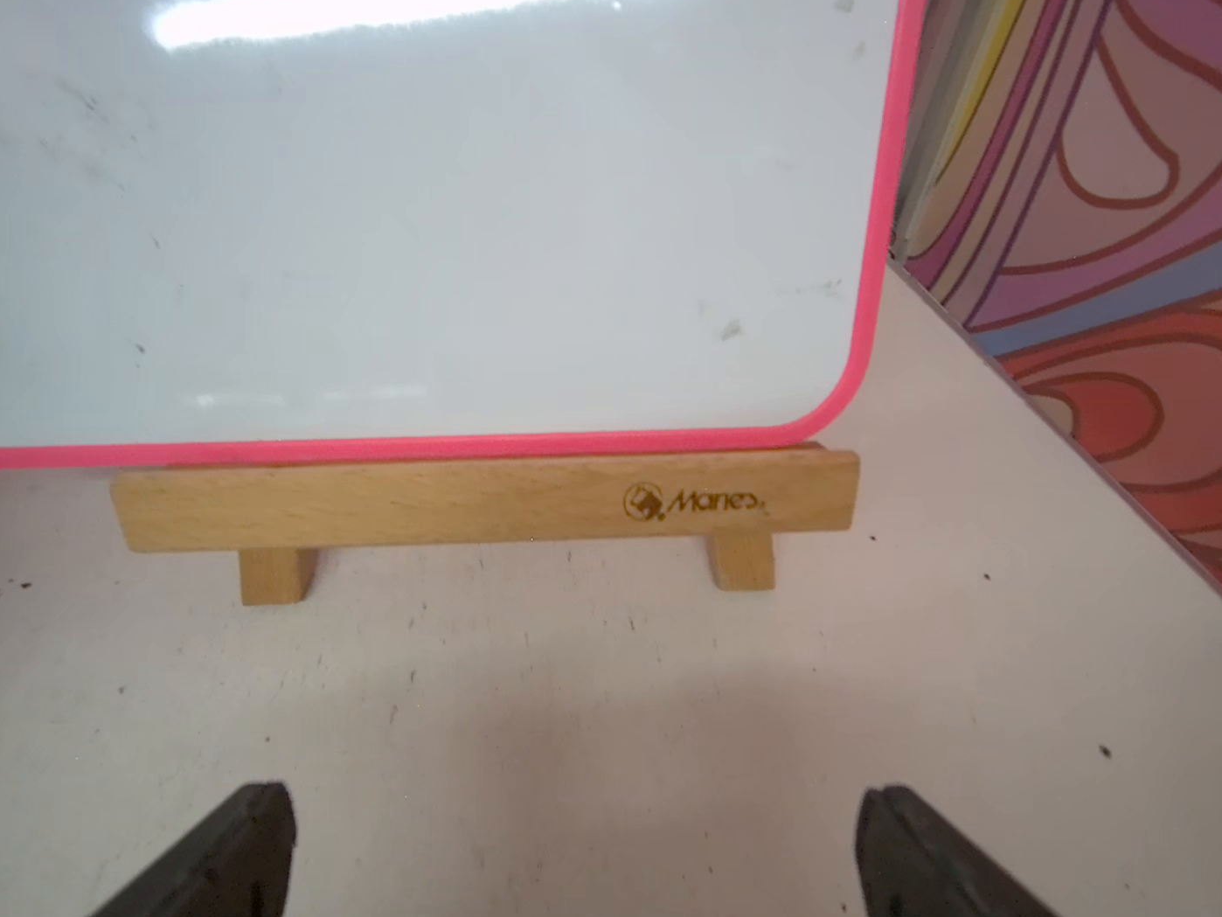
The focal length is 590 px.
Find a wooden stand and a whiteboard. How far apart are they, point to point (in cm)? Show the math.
Wooden stand: at (278, 514), depth ≈ 16.4 cm
Whiteboard: at (179, 211), depth ≈ 15.1 cm
Difference across the image ≈ 7.6 cm
Depth difference = 16.4 - 15.1 = 1.3 cm
Straight-line distance = √(difference across the image² + depth difference²) = √(7.6² + 1.3²) = 7.7 cm
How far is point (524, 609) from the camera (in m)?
0.192
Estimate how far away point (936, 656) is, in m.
0.186
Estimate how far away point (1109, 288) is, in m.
0.285
